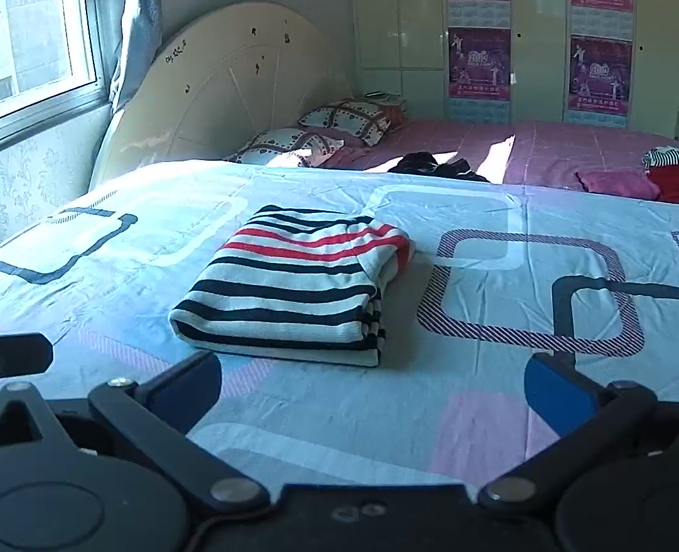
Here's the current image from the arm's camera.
Query: What is the depth value of the spot at pixel 157,46, in m? Tell me briefly.
Result: 1.27 metres from the camera.
Query: Which is the closer of the two, the spot at pixel 113,5 or the spot at pixel 452,24? Answer in a sentence.
Result: The spot at pixel 113,5 is closer to the camera.
Query: Which is further into the scene, the spot at pixel 37,402 or the spot at pixel 600,104? Tell me briefly.
Result: Looks like the spot at pixel 600,104.
Query: Kindly provide the distance between the spot at pixel 190,103 and the spot at pixel 157,46. I need it in m. Tell me briefly.
Result: 0.26 metres or so.
